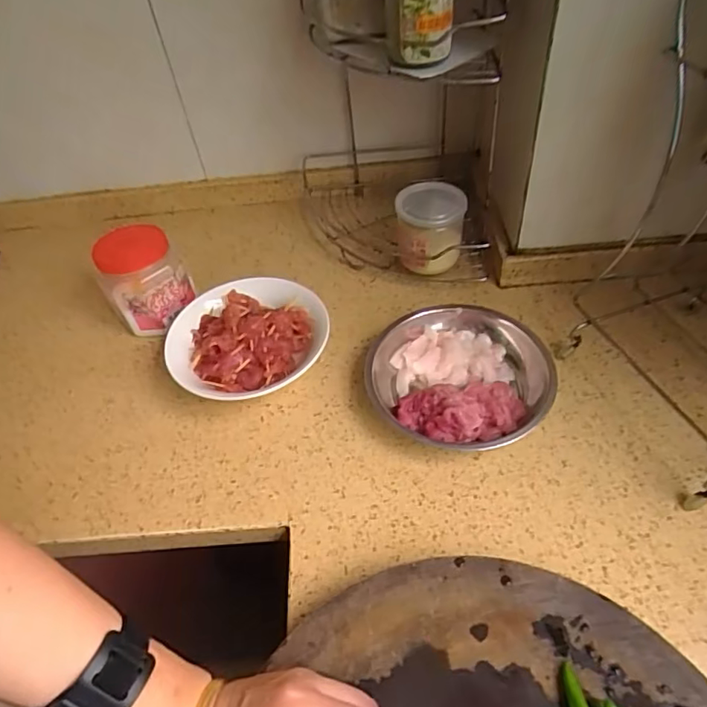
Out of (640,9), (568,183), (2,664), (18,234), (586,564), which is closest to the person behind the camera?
(2,664)

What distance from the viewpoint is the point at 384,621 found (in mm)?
411

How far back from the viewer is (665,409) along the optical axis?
566 millimetres

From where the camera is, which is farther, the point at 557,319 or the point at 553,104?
the point at 557,319

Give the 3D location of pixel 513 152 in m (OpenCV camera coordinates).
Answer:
(0.190, -0.239, 0.636)

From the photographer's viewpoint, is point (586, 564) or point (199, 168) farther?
point (199, 168)

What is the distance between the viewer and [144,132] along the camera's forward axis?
916mm

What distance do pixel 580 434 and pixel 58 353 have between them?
0.636 metres

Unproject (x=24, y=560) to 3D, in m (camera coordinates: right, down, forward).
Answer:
(-0.190, 0.120, 0.309)

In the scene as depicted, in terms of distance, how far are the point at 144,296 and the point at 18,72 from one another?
0.518 m

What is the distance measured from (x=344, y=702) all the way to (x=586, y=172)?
2.010 ft

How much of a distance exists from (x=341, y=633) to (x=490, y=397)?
0.927 feet

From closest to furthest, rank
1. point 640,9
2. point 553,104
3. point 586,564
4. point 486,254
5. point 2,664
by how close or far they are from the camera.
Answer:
1. point 2,664
2. point 586,564
3. point 640,9
4. point 553,104
5. point 486,254

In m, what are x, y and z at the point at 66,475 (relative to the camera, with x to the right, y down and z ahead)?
(-0.307, 0.131, 0.573)

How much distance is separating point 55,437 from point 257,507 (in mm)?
263

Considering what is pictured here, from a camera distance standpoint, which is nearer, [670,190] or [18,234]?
[670,190]

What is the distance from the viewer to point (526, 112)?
59.8 cm

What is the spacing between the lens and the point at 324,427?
23.09 inches

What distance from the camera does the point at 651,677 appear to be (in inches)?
14.72

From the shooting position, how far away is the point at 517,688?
37.5 cm

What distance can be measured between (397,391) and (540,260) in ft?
0.841

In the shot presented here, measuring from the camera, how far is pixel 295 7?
0.744 m

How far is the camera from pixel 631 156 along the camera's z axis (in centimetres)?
64.1
